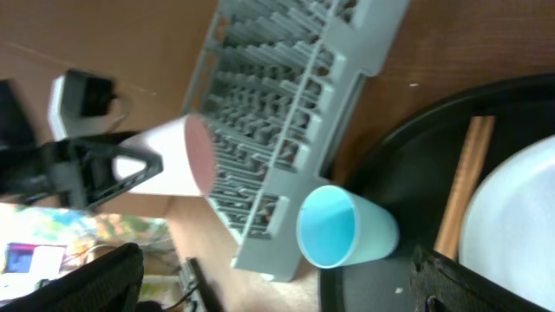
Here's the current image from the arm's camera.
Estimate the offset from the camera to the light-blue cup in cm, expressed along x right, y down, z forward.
7.9, 8.1, 30.6

